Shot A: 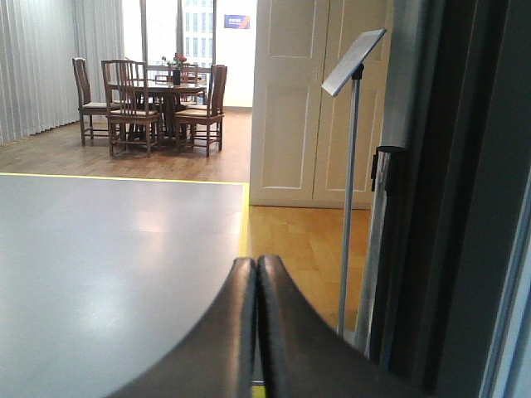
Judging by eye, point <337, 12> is 2.62 m from the camera.
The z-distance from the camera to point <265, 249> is 2.34 m.
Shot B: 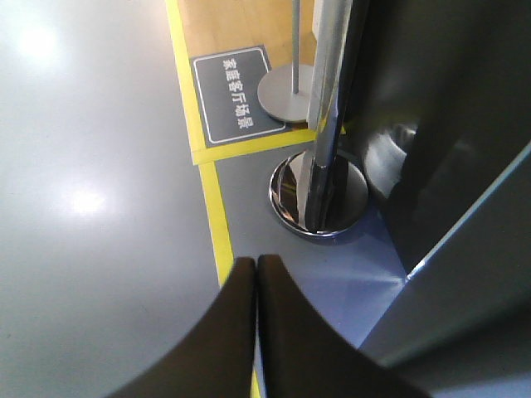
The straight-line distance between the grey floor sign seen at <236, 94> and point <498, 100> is 1.00 m.
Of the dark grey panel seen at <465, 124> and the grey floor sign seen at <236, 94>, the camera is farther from the grey floor sign.
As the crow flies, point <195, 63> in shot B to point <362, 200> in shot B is 0.81 m.
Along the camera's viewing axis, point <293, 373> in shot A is 0.06 m out.
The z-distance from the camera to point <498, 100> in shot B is 0.61 m.
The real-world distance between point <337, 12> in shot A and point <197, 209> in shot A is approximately 1.60 m.
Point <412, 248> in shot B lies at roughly 1.11 m from the camera.
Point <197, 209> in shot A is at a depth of 2.86 m.
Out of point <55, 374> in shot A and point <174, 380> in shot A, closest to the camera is point <174, 380> in shot A.
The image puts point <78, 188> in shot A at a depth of 3.29 m.
